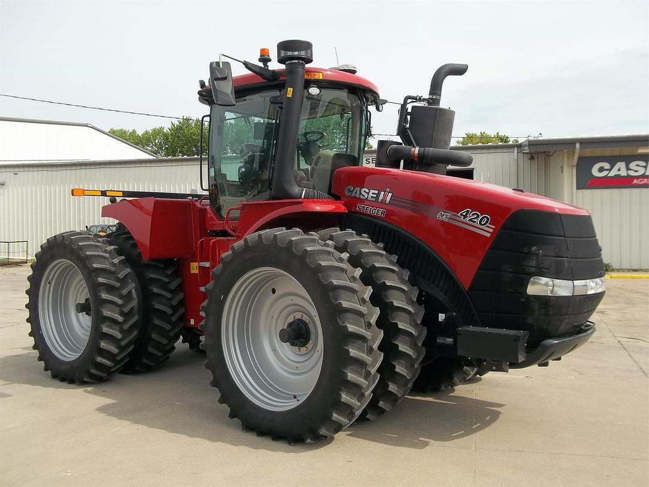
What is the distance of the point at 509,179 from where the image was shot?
17047 millimetres

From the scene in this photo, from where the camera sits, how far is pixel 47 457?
392 cm

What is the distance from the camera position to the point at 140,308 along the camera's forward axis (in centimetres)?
580

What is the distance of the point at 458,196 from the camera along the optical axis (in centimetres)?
411

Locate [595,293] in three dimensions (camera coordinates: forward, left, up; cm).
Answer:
(412, -190, -35)

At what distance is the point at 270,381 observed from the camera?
15.0ft

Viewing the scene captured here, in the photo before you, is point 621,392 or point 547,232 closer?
point 547,232

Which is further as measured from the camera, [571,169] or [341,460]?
[571,169]

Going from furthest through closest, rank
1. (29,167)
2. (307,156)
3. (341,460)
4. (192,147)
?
(192,147) > (29,167) > (307,156) > (341,460)

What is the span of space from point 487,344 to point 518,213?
889 mm

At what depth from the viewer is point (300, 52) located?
4.65 m

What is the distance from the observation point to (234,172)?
18.1 ft

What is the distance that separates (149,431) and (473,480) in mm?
2337

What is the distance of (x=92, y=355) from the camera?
5.54 metres

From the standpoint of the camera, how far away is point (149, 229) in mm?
5840

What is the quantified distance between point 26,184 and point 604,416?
75.7ft

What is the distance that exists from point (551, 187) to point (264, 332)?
563 inches

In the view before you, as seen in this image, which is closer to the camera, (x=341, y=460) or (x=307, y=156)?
(x=341, y=460)

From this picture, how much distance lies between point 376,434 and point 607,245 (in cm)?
1459

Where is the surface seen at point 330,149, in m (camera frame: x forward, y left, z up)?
(5.18, -0.05, 0.83)

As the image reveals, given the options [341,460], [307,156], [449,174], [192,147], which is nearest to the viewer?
[341,460]

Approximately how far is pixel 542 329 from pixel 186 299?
3592 mm

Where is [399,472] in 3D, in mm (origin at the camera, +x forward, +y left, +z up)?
(3652, -464, -1422)
